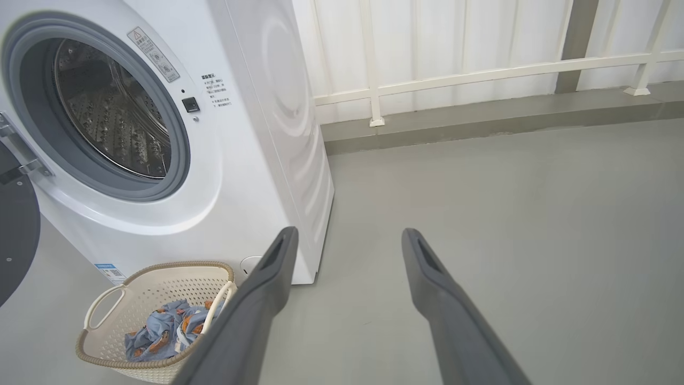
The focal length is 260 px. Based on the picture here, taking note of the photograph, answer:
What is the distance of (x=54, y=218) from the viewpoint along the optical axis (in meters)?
0.579

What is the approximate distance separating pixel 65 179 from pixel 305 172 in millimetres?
504

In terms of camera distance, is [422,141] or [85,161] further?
[422,141]

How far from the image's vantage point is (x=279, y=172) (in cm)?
49.9

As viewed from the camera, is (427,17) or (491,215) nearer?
(491,215)

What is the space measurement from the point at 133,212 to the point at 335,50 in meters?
0.987

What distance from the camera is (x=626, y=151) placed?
83.5cm

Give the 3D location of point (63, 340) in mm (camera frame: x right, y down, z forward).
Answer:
(-718, 387, 640)

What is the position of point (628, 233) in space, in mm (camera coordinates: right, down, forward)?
(668, 98, 582)

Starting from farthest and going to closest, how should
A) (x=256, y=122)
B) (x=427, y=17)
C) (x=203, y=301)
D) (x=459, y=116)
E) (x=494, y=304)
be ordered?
1. (x=459, y=116)
2. (x=427, y=17)
3. (x=203, y=301)
4. (x=494, y=304)
5. (x=256, y=122)

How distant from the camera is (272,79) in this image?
0.488 metres

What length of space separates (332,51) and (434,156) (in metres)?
0.636

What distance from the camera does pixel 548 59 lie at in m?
1.034

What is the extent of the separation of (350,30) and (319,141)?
0.618 meters

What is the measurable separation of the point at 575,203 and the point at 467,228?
0.300m

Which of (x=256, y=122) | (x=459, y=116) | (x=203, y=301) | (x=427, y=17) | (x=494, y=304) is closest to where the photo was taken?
(x=256, y=122)

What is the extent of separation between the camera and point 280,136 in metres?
0.510

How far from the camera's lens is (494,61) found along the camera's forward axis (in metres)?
1.079

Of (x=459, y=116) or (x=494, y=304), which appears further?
(x=459, y=116)

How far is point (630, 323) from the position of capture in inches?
17.08

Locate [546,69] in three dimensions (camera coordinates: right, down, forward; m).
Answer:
(0.814, -0.482, 1.018)

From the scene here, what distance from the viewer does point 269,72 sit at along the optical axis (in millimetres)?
475

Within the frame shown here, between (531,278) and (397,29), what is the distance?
102.5 centimetres
